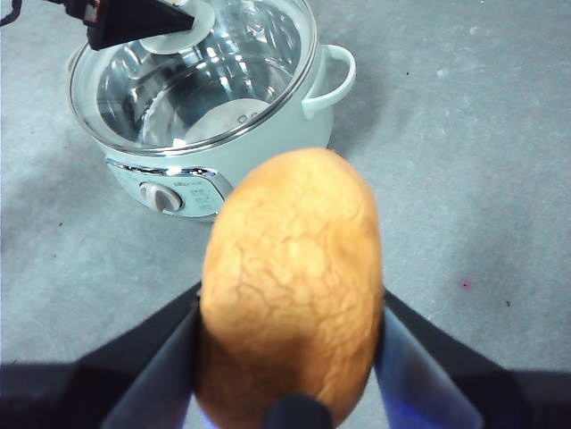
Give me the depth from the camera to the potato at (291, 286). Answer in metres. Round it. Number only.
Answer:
0.09
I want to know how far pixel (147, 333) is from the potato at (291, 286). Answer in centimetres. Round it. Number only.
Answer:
3
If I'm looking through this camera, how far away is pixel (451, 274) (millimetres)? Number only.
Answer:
373
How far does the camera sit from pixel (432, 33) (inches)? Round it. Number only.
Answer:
21
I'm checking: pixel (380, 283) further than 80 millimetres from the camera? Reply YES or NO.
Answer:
YES.
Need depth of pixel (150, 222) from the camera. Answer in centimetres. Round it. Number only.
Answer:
46
